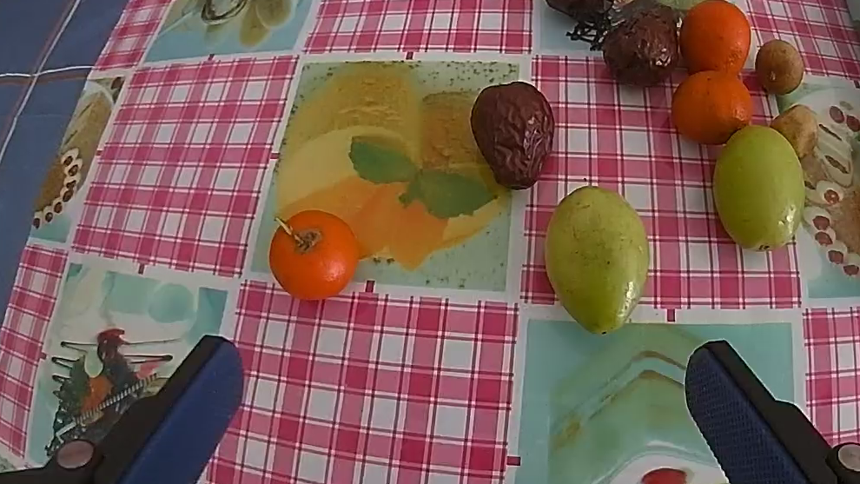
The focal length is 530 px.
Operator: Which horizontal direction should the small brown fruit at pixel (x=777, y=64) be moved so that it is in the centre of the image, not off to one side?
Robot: left
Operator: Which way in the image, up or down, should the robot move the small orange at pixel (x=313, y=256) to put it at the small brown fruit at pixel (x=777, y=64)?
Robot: up
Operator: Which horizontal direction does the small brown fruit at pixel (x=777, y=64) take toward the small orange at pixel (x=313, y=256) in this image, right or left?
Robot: left
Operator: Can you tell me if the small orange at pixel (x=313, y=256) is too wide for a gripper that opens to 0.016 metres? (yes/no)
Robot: Yes.
